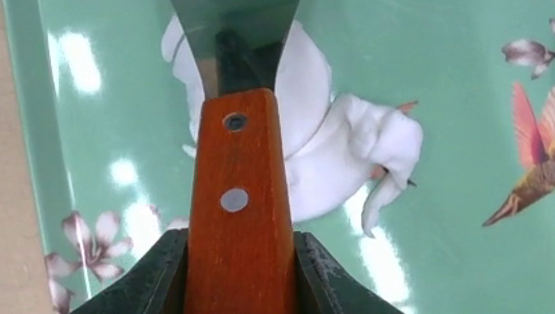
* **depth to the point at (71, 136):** 0.28 meters
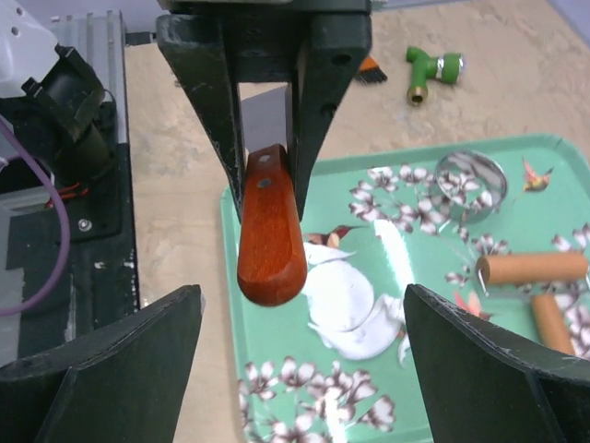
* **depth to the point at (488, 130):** 0.53 meters
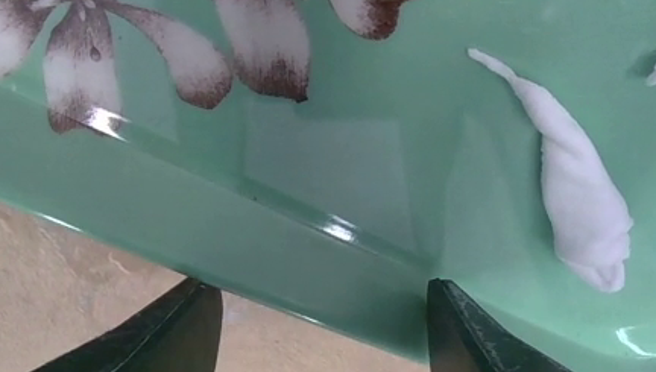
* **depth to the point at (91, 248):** 0.15 meters
